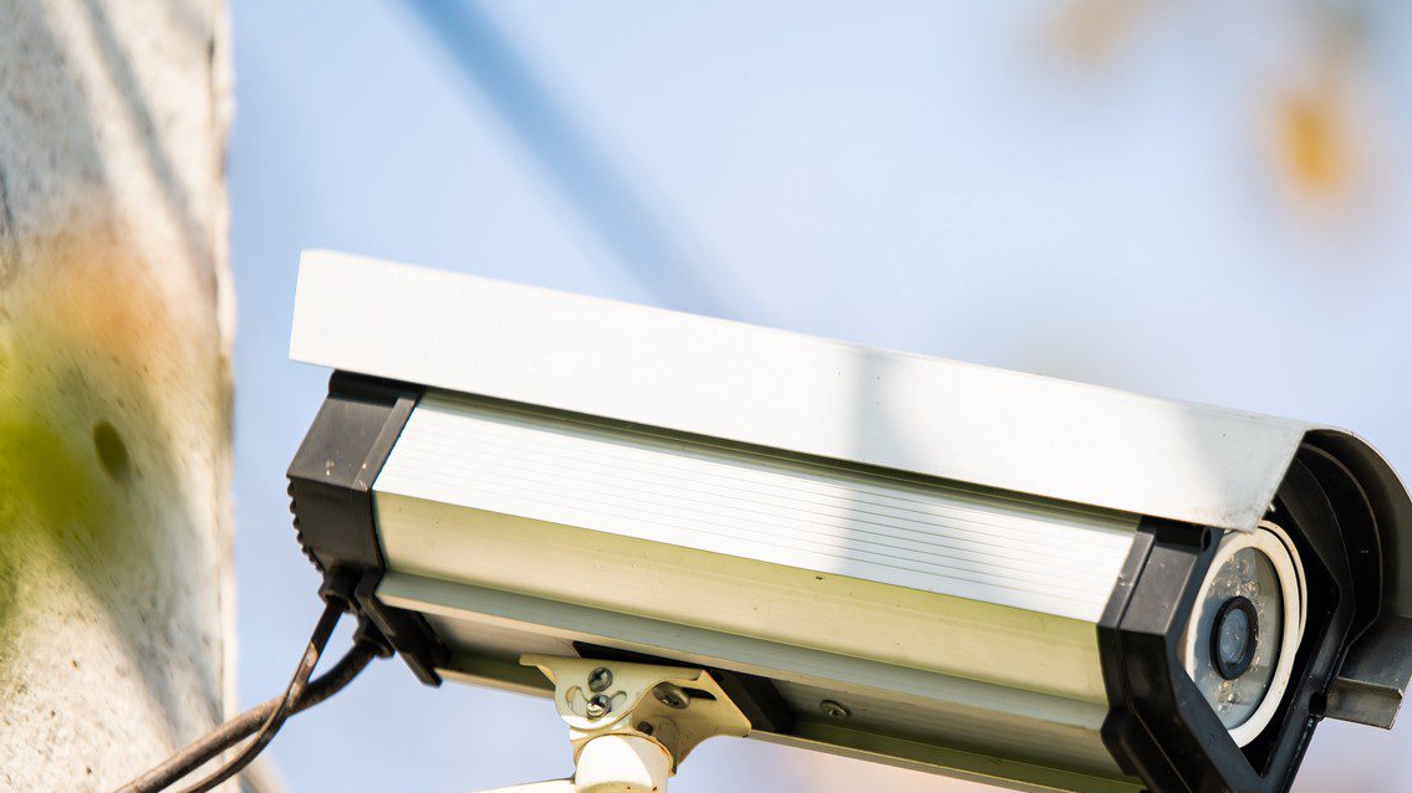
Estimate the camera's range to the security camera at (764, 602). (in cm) 83.5 cm from the camera.
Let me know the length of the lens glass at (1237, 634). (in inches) It measures roughly 1.7 in.
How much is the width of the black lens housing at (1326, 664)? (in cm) Approximately 9.4 cm.
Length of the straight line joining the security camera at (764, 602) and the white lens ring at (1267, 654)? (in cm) Around 12.5 cm.
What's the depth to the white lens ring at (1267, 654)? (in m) That's 0.866 m.
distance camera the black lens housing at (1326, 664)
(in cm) 87.9 cm or so.
